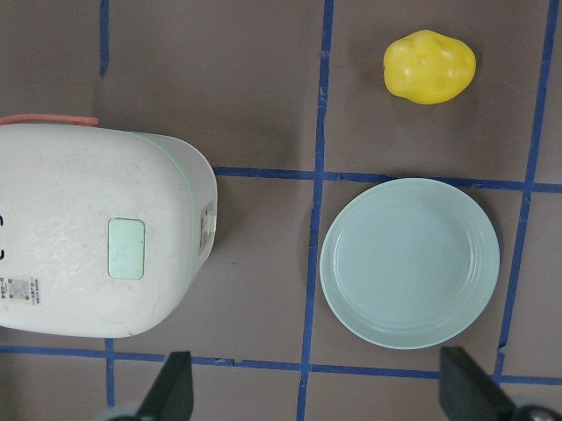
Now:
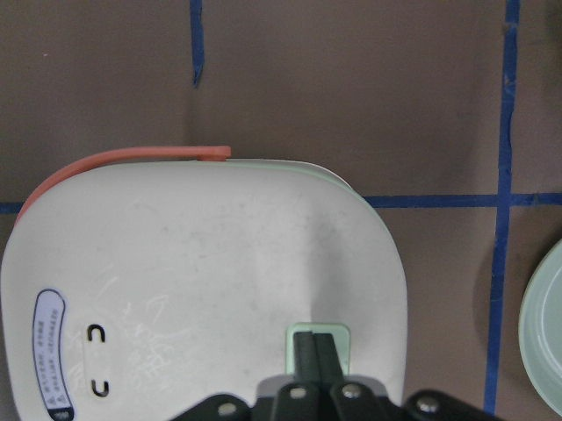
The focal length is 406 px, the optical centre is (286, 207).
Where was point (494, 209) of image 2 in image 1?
[312, 181]
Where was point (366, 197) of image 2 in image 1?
[222, 167]
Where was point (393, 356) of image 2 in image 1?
[172, 242]
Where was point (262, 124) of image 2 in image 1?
[150, 108]
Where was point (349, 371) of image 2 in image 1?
[144, 247]
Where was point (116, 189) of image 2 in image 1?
[14, 135]
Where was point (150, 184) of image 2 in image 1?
[34, 134]
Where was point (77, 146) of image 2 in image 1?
[10, 114]
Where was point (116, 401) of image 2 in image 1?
[8, 262]
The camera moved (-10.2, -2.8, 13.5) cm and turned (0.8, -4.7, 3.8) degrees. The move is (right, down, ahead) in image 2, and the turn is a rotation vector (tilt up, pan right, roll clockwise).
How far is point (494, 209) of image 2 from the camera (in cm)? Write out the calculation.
Match in image 1: (312, 181)
Lens distortion: small
Without the rotation = (312, 181) rotated by (-0.8, 4.7, -3.8) degrees = (344, 184)
Disparity in x = 344 - 494 = -150 px
Pixels from centre = 344 - 286 = 58 px
Depth = (focal length * move right - pixels from centre * move ahead) / disparity = (406 * (-10.2) - 58 * 13.5) / (-150) = (-4141.2 - 783) / (-150) = -4924.2 / (-150) = 32.8 cm
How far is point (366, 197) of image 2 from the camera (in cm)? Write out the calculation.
Match in image 1: (222, 167)
Lens distortion: small
Without the rotation = (222, 167) rotated by (-0.8, 4.7, -3.8) degrees = (254, 176)
Disparity in x = 254 - 366 = -112 px
Pixels from centre = 254 - 286 = -32 px
Depth = (focal length * move right - pixels from centre * move ahead) / disparity = (406 * (-10.2) - (-32) * 13.5) / (-112) = (-4141.2 - (-432)) / (-112) = -3709.2 / (-112) = 33.1 cm
